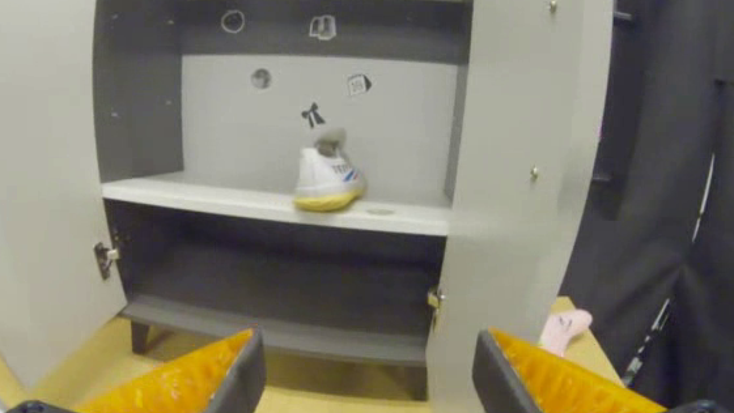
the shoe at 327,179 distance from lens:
0.475 m
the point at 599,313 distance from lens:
1.057 m
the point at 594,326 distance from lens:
1.077 m
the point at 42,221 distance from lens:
0.375 m
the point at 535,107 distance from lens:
0.208 m
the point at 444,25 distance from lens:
0.618 m
